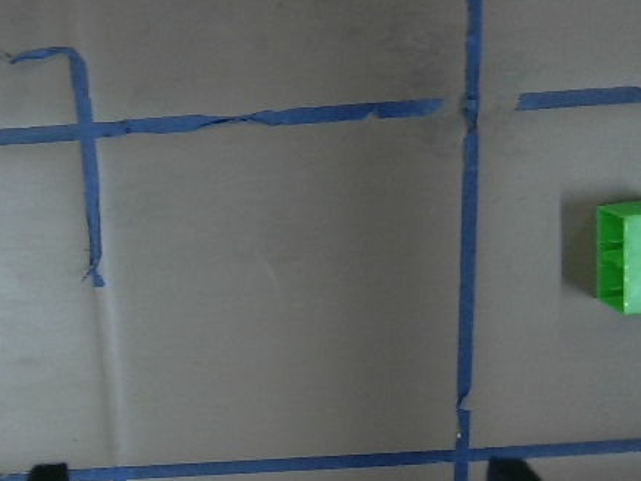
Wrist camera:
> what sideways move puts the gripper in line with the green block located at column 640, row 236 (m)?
The off-center distance of the green block located at column 640, row 236 from the gripper centerline is 0.235 m right.
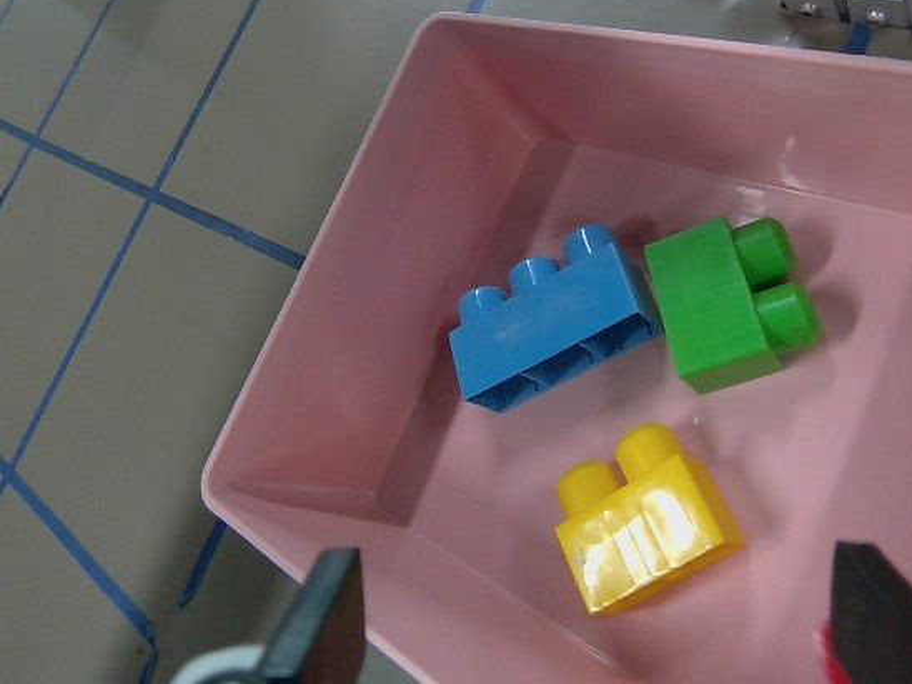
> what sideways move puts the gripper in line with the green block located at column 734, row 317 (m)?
The off-center distance of the green block located at column 734, row 317 from the gripper centerline is 0.068 m right.
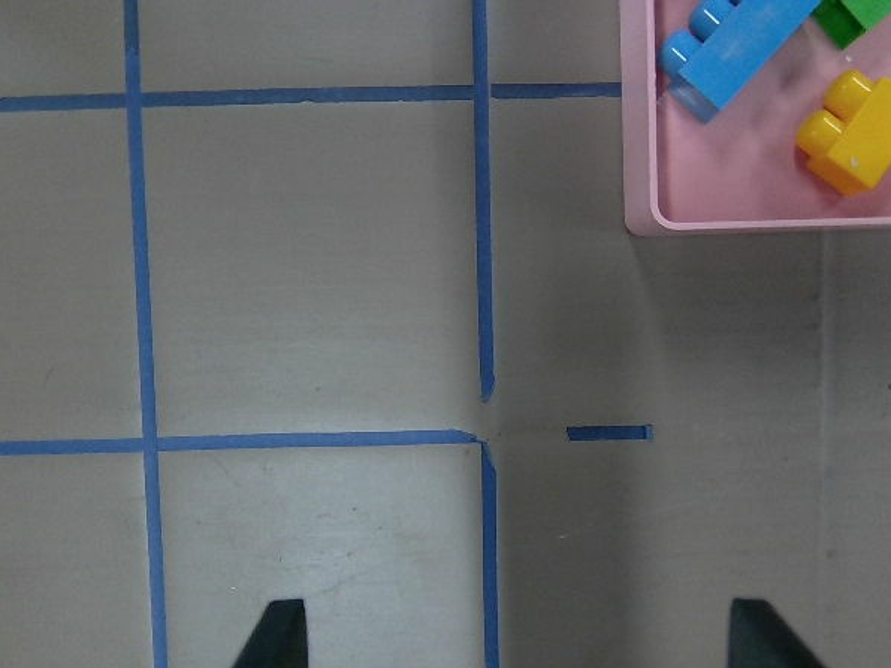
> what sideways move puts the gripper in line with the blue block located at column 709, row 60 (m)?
The off-center distance of the blue block located at column 709, row 60 from the gripper centerline is 0.139 m right.
